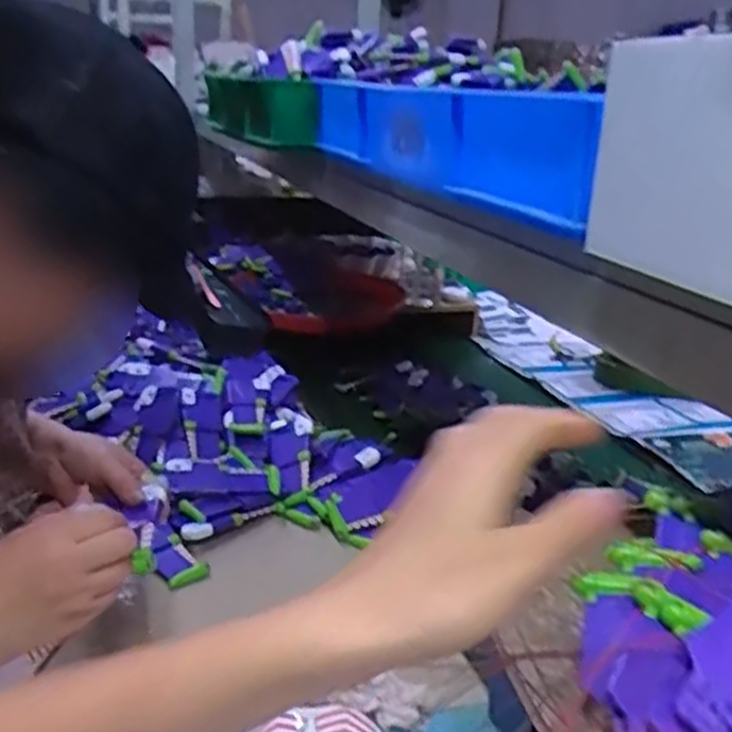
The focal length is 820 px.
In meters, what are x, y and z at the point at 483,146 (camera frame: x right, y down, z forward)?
(0.088, -0.163, 0.613)

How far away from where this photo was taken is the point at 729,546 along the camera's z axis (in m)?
0.43

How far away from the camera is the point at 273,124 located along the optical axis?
37.51 inches

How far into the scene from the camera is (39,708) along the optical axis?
263 millimetres

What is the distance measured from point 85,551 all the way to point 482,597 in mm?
333

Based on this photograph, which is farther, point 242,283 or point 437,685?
point 242,283

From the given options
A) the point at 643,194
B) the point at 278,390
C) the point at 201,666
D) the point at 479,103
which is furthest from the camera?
the point at 278,390

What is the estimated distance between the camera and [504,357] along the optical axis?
4.571 feet

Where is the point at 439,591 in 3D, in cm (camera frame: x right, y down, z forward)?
(2.5, 7.7, 27.9)

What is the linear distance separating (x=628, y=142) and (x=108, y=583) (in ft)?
1.36

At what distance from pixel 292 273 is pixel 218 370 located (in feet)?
1.63

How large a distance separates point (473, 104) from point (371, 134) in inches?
7.77

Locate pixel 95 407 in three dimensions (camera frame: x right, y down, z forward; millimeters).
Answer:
(-314, 48, 954)

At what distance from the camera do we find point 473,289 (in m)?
1.55

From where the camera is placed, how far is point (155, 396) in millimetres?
962

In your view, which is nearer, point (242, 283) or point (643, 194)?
point (643, 194)

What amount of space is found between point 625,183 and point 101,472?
19.72 inches

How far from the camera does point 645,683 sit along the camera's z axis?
0.36 meters

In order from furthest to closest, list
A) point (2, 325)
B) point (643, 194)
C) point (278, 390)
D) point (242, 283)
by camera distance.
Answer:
point (242, 283) > point (278, 390) > point (2, 325) > point (643, 194)

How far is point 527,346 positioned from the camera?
56.92 inches

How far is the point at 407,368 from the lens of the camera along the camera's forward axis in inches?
47.35

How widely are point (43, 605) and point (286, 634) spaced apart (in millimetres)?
308

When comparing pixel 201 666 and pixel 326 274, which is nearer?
pixel 201 666
